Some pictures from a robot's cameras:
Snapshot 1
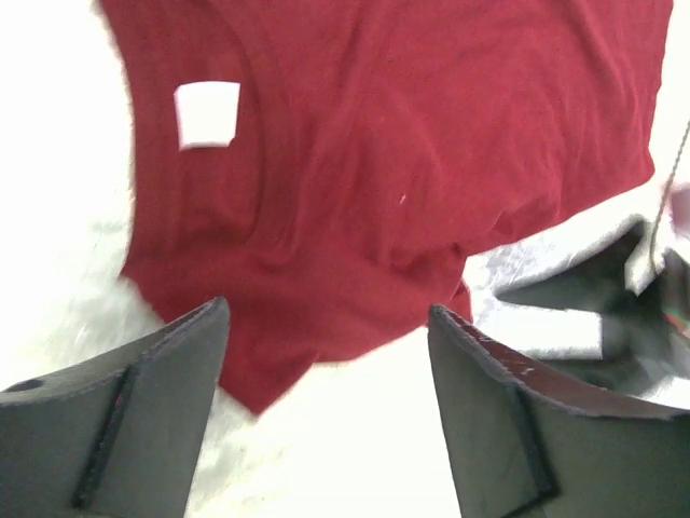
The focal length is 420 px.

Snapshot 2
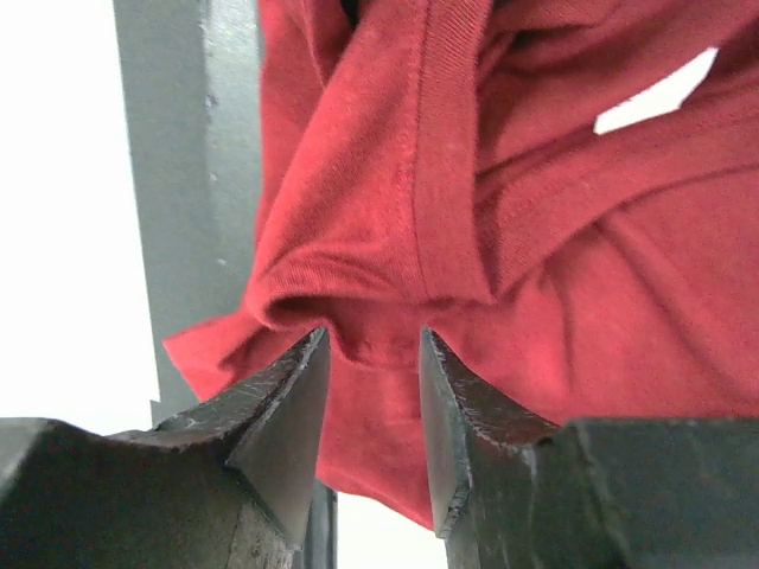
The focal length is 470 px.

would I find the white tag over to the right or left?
Right.
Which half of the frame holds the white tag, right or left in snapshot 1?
Left.
